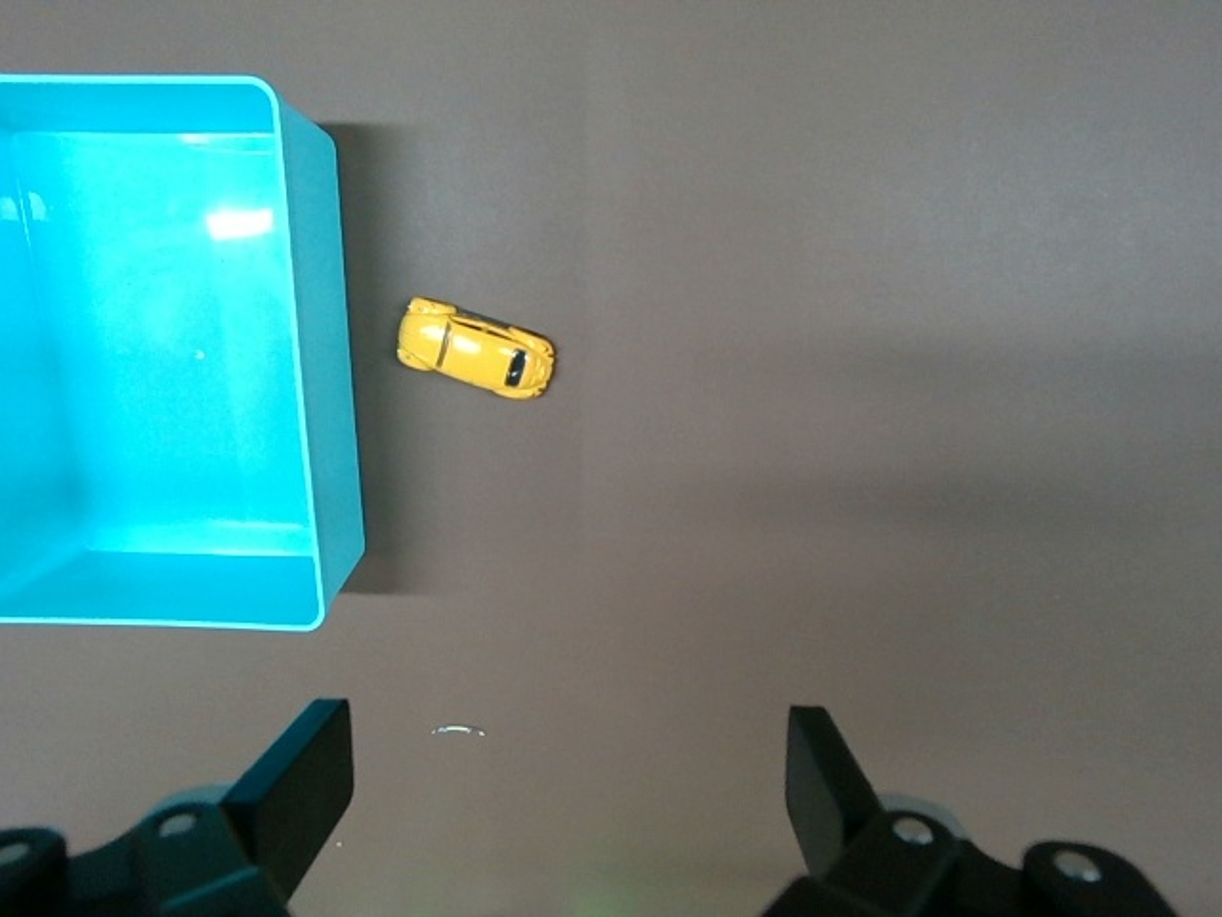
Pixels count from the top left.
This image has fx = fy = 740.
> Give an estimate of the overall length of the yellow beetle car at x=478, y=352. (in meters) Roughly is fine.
0.11m
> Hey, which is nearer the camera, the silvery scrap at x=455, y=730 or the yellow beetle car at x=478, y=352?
the yellow beetle car
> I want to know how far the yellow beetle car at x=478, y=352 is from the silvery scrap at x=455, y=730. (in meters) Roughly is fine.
0.31m
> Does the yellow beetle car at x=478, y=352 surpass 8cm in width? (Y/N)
N
